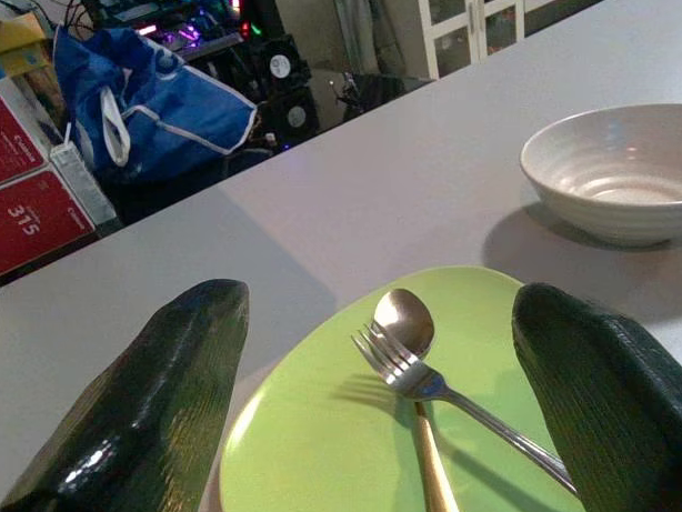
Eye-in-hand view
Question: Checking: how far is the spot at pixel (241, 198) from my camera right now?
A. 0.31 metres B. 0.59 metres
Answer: B. 0.59 metres

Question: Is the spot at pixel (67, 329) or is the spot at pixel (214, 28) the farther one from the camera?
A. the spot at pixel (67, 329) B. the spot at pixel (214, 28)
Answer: B. the spot at pixel (214, 28)

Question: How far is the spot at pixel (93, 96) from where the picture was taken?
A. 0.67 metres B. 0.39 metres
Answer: A. 0.67 metres

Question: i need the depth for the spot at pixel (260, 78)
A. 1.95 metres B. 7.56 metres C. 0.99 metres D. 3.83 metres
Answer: C. 0.99 metres

